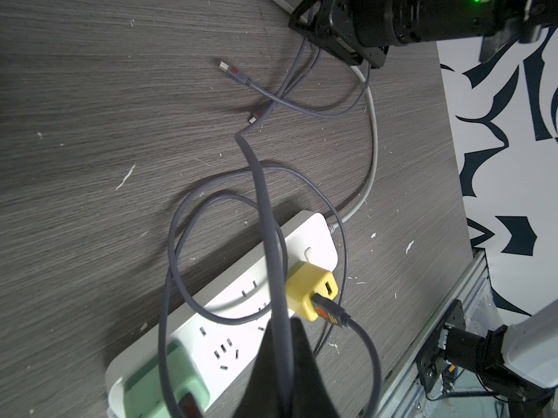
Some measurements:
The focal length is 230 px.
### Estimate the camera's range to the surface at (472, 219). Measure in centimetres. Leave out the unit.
65.6

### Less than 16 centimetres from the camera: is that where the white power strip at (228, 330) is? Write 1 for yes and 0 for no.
0

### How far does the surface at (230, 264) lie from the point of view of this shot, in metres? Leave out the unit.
0.236

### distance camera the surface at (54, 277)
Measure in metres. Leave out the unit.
0.164

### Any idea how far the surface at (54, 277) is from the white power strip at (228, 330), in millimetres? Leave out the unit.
130

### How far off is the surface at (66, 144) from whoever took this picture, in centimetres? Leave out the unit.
16.8

